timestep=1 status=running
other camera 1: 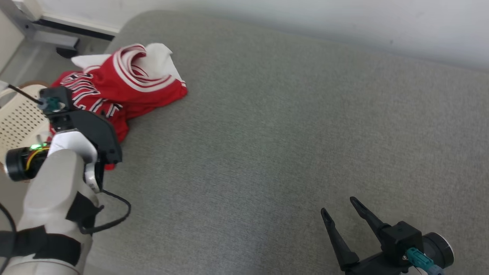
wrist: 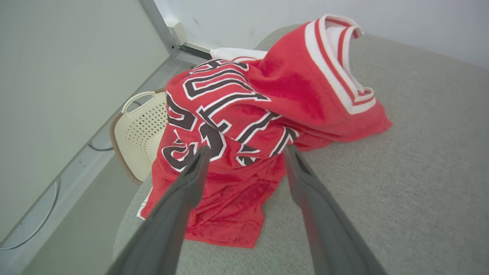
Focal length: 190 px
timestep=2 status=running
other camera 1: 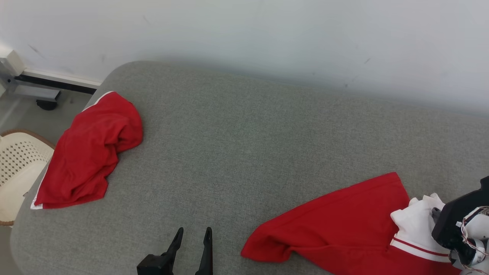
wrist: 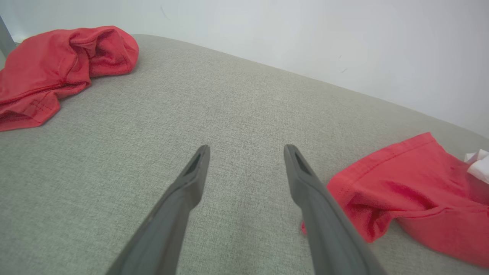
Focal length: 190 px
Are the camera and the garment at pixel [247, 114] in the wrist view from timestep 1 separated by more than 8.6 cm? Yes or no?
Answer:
yes
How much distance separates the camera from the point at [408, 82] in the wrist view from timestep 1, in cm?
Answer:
around 22.9 cm
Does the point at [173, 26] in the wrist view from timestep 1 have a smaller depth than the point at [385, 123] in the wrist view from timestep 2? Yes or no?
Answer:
no
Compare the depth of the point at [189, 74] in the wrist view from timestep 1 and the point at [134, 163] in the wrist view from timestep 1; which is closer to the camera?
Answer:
the point at [189, 74] in the wrist view from timestep 1
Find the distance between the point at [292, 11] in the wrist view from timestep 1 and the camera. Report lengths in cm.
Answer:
around 46.8 cm
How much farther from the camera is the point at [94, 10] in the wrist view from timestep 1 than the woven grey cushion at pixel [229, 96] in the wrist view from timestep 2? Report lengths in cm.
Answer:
22.6 cm
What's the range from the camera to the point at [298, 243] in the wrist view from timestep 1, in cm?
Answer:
around 17.3 cm
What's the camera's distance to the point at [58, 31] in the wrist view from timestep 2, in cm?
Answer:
around 21.3 cm
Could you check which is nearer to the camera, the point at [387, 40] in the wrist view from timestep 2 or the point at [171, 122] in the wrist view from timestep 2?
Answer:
the point at [171, 122] in the wrist view from timestep 2
